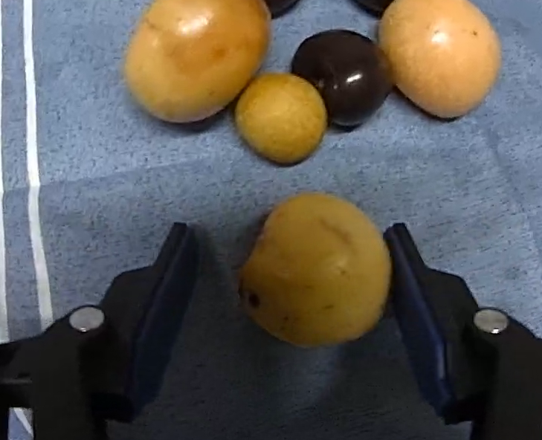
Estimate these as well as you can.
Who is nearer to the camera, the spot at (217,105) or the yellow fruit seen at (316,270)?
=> The yellow fruit seen at (316,270)
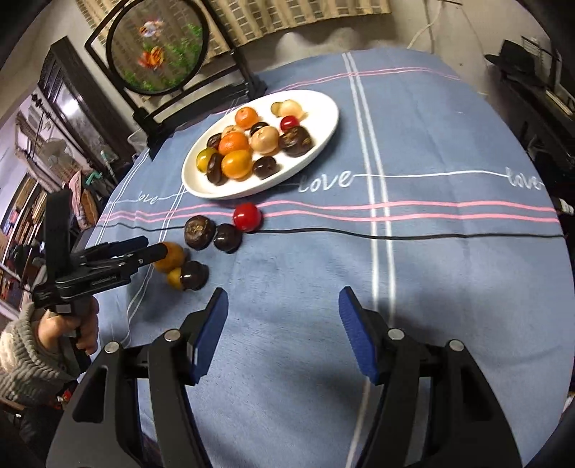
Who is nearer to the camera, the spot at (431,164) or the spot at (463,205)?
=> The spot at (463,205)
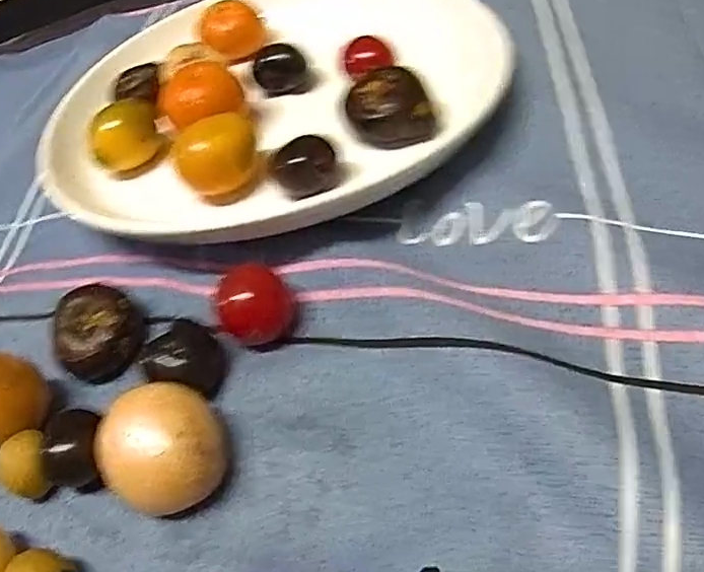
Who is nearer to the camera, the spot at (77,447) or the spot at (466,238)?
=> The spot at (77,447)
